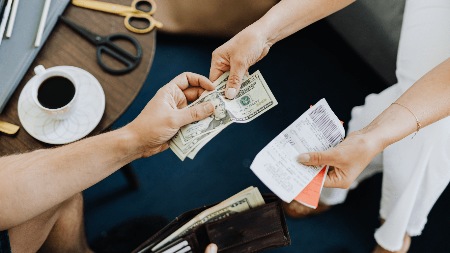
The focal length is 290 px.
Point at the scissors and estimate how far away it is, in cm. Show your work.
Position in the image: (109, 47)
Opposite edges: (59, 18), (138, 64)
Span in the image = sqrt((138 - 59)^2 + (64 - 18)^2) = 91 px
True span ≈ 16.5 cm
Distance from the camera = focal length * true span / span in the image = 290 * 16.5 / 91 = 52.6 cm
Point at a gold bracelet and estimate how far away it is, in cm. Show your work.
Position in the image: (416, 119)
Opposite edges: (397, 102), (419, 129)
Span in the image = sqrt((419 - 397)^2 + (129 - 102)^2) = 35 px
True span ≈ 5.8 cm
Distance from the camera = focal length * true span / span in the image = 290 * 5.8 / 35 = 48.1 cm
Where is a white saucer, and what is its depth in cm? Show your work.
Position in the image: (68, 125)
Opposite edges: (23, 127), (104, 95)
Span in the image = sqrt((104 - 23)^2 + (127 - 95)^2) = 87 px
True span ≈ 14.5 cm
Distance from the camera = focal length * true span / span in the image = 290 * 14.5 / 87 = 48.3 cm
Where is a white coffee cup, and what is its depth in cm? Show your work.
Position in the image: (46, 76)
Opposite edges: (41, 65), (65, 118)
Span in the image = sqrt((65 - 41)^2 + (118 - 65)^2) = 58 px
True span ≈ 9.1 cm
Distance from the camera = focal length * true span / span in the image = 290 * 9.1 / 58 = 45.5 cm
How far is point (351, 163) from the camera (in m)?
0.465
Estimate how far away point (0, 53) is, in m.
0.494
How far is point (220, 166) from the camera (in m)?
0.844
